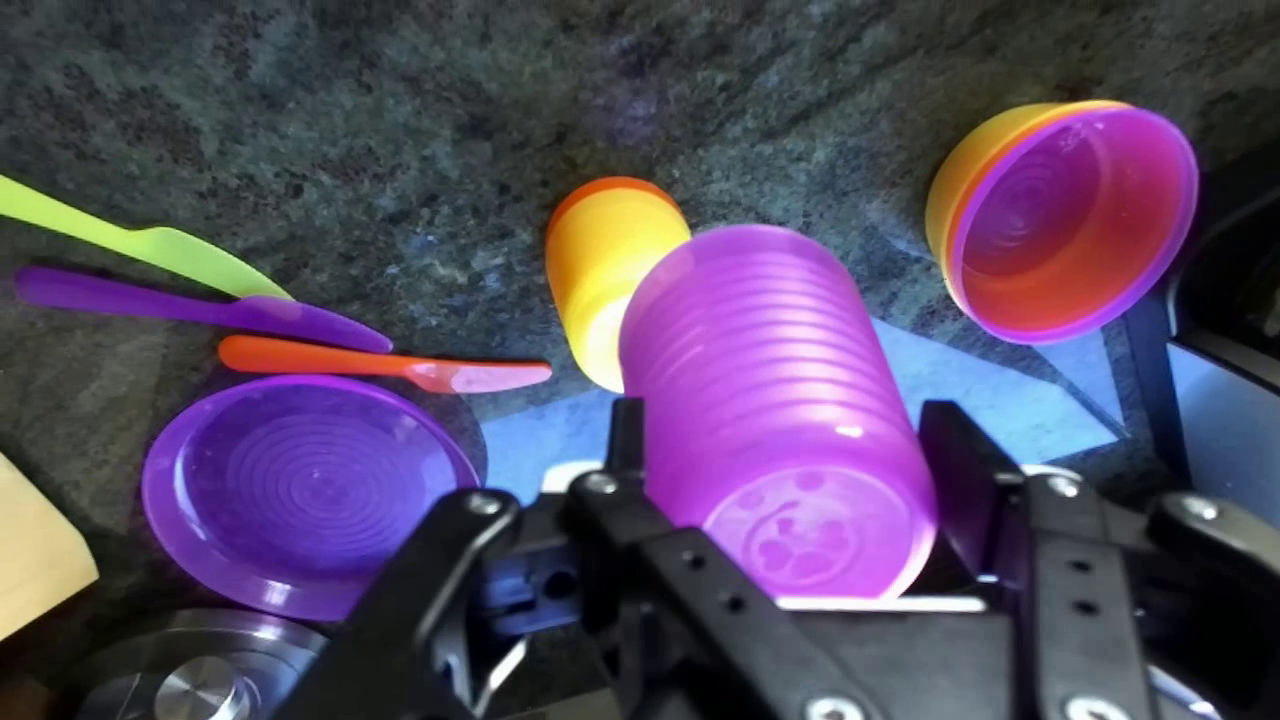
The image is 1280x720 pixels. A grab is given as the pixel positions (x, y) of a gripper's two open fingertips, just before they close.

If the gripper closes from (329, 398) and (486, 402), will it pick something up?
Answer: No

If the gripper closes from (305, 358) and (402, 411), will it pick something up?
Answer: No

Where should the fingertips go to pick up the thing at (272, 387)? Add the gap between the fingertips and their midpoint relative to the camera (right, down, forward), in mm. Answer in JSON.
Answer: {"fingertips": [[330, 426], [383, 343]], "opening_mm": 64, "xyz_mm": [-160, 13, 406]}

